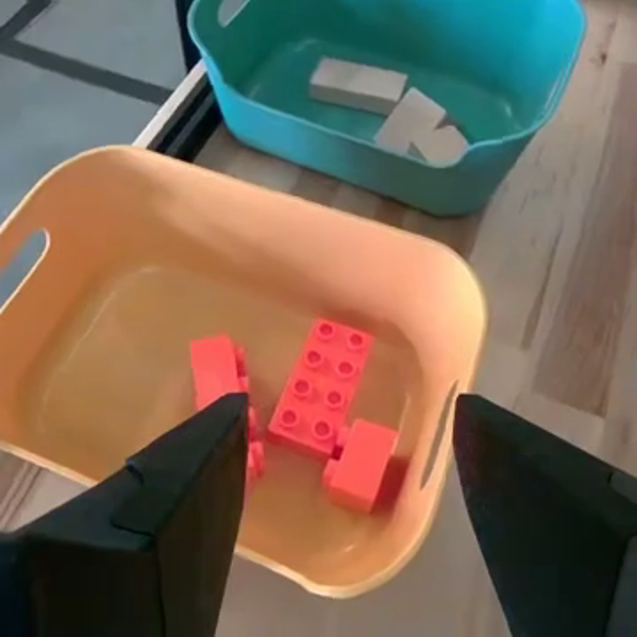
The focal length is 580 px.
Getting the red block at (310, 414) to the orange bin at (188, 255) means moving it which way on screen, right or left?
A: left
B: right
A: left
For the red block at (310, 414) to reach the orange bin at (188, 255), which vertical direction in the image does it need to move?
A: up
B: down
A: up
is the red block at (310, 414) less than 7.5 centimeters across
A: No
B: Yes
B: Yes
